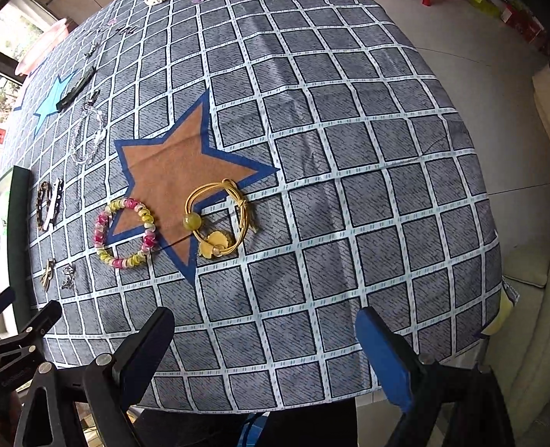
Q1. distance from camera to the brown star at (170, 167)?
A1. 0.180 metres

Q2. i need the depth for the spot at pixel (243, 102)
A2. 0.180 metres

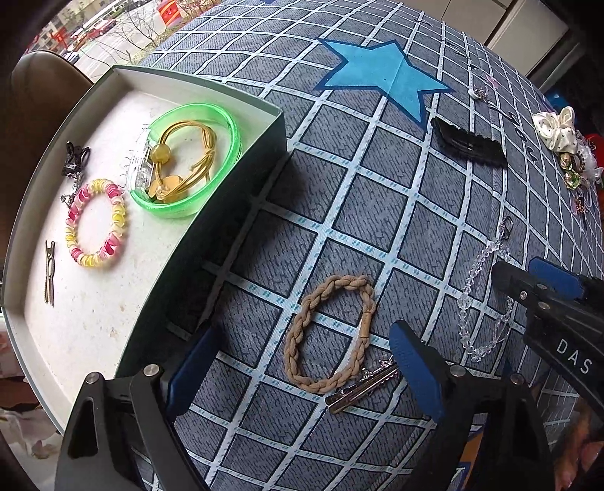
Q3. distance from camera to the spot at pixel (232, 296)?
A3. 0.118 metres

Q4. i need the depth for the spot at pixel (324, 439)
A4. 0.109 metres

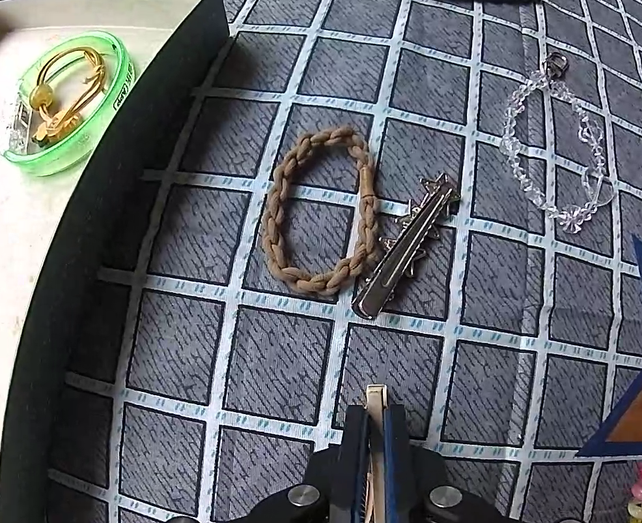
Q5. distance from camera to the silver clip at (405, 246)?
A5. 0.140 metres

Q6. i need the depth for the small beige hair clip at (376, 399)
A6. 0.122 metres

